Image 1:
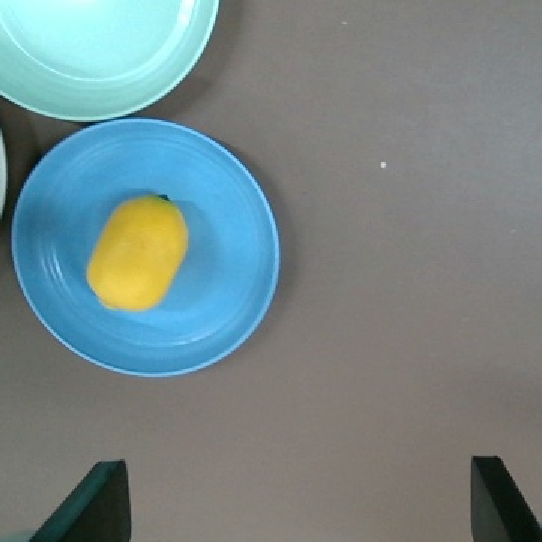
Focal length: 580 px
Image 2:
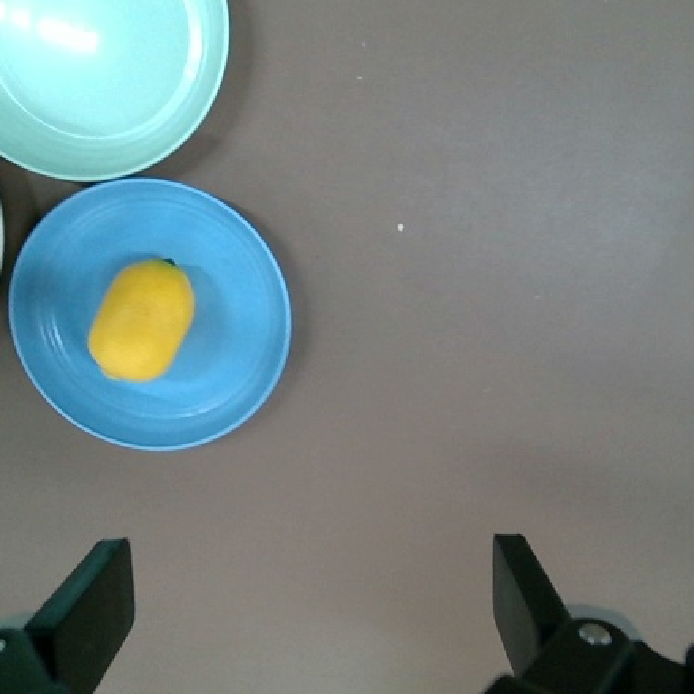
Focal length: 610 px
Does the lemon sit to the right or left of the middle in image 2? left
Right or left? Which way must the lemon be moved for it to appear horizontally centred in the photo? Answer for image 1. right
